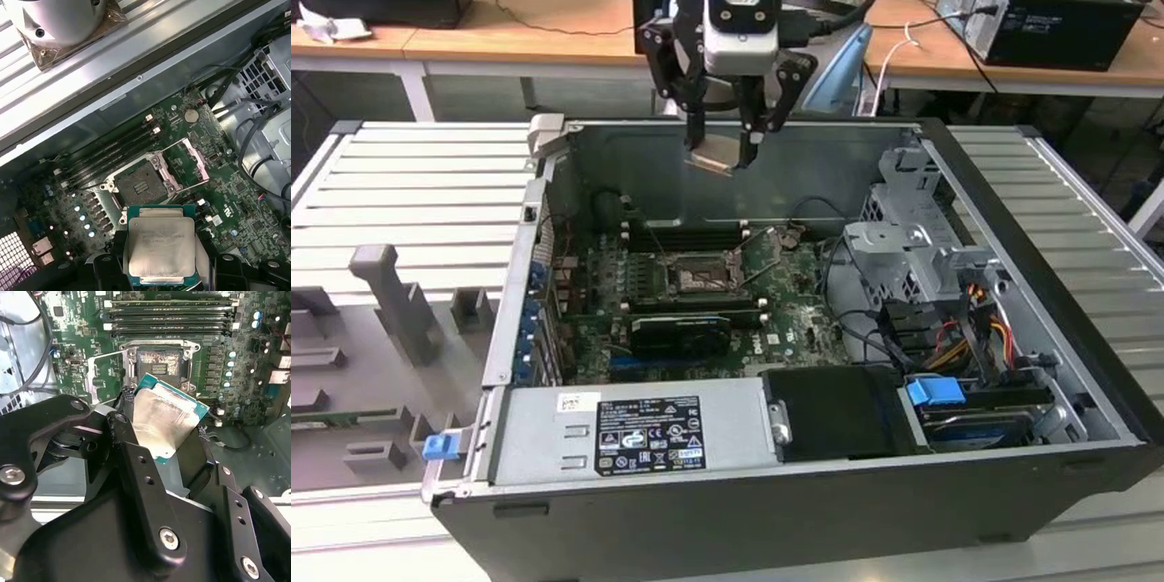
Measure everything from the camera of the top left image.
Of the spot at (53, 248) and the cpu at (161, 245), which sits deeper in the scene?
spot at (53, 248)
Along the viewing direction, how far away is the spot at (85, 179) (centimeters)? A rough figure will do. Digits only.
34
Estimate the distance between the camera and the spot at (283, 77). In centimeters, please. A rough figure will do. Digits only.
27
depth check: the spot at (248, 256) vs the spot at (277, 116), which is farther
spot at (248, 256)
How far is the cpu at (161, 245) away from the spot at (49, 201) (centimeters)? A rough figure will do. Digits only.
24
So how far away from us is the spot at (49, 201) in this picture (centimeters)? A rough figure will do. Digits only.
34
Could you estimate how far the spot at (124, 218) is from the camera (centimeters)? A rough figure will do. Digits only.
34
